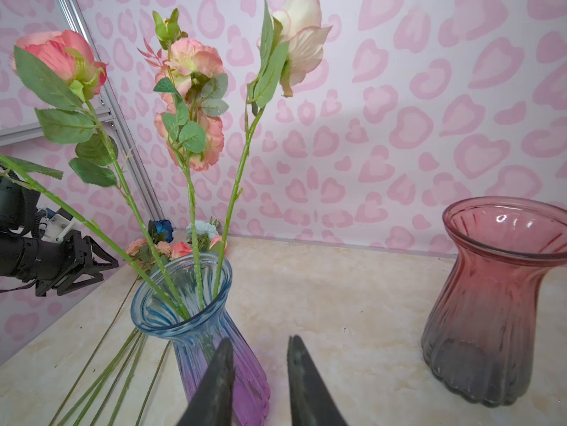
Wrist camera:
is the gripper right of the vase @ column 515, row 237 no
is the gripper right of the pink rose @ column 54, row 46 yes
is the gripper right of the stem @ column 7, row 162 yes
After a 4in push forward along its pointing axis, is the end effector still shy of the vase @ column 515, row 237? yes
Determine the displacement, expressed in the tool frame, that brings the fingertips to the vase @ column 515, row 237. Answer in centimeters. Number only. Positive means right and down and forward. (26.1, 3.9, 14.0)
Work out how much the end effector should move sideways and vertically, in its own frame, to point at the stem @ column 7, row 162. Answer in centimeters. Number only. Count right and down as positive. (-20.4, -3.6)
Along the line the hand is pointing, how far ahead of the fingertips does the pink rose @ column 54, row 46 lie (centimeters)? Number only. 22.9
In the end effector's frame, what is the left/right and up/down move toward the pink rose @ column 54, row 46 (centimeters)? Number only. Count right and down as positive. (-20.5, -12.1)
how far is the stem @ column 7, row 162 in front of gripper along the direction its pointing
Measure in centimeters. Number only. 13.2
